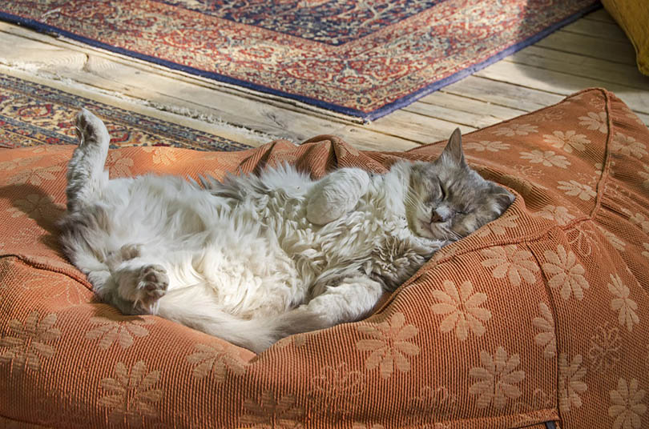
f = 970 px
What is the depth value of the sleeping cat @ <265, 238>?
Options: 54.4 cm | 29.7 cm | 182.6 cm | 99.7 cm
99.7 cm
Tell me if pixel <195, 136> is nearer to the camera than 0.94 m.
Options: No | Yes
No
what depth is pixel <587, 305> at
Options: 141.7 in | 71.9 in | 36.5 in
36.5 in
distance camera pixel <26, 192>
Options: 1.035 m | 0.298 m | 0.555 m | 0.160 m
1.035 m
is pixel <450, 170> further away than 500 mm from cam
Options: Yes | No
Yes
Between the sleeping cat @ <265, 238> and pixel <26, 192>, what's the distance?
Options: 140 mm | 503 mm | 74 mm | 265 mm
265 mm
